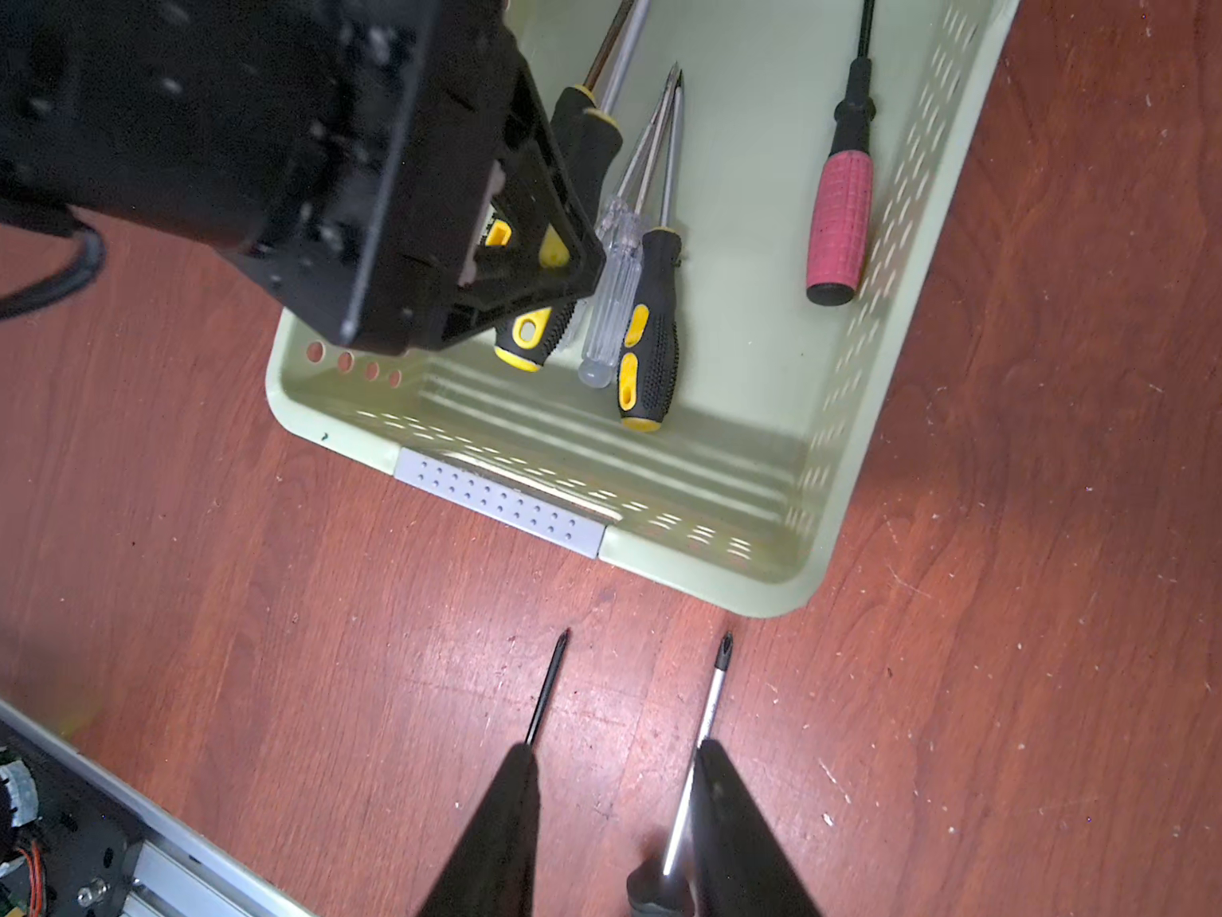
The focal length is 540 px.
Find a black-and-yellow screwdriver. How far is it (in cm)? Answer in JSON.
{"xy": [648, 360], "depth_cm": 23.0}
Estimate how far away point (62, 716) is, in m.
0.330
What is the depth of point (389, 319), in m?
0.105
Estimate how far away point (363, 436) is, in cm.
19.2
